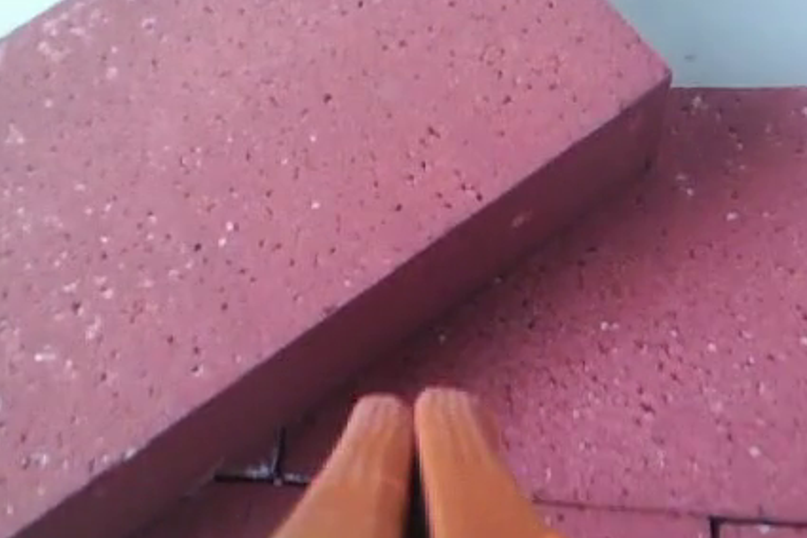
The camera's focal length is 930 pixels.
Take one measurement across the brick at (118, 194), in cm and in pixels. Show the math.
True size: about 12.6 cm
Endpoints: (10, 37), (278, 427)
Apparent size = sqrt((278 - 10)^2 + (427 - 37)^2) = 473 px
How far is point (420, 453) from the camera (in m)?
0.10
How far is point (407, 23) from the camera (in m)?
0.23
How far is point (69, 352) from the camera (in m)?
0.21
